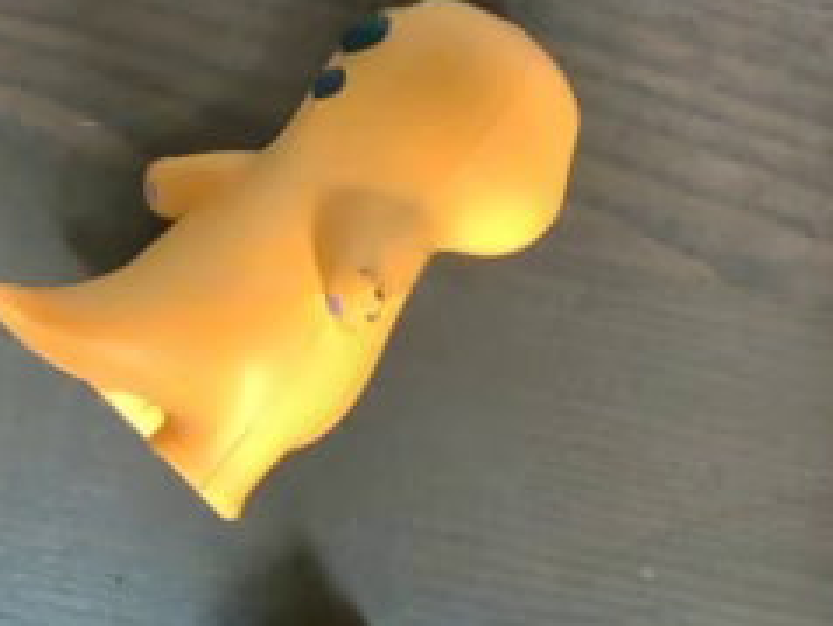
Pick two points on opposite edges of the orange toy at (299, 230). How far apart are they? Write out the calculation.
Physical size ~ 12.8 cm
Edges: (114, 401), (518, 29)
Apparent size = sqrt((518 - 114)**2 + (401 - 29)**2) = 549 px
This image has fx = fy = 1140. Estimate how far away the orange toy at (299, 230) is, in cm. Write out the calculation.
Depth = focal length * physical size / apparent size = 1140 * 12.8 / 549 = 26.6 cm
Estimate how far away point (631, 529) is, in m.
0.30
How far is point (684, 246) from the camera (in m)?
0.33
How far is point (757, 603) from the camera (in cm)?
30.3
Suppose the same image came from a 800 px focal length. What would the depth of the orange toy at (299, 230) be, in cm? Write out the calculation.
Depth = focal length * physical size / apparent size = 800 * 12.8 / 549 = 18.7 cm
